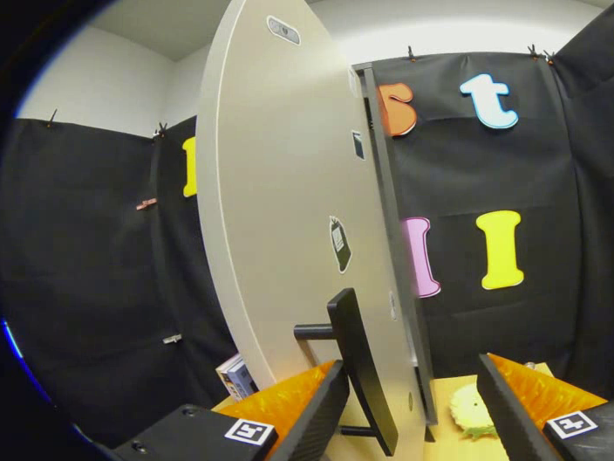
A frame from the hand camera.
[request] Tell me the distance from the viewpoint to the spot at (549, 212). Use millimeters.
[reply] 725 millimeters.
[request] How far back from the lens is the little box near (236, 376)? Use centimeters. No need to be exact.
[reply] 72 centimeters.
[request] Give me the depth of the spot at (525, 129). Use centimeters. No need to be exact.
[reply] 73 centimeters.
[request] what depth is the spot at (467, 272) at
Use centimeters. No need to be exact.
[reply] 87 centimeters.
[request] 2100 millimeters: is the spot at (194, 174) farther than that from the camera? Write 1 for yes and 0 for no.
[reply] 0
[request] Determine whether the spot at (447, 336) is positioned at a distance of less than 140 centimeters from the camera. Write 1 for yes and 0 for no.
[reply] 1
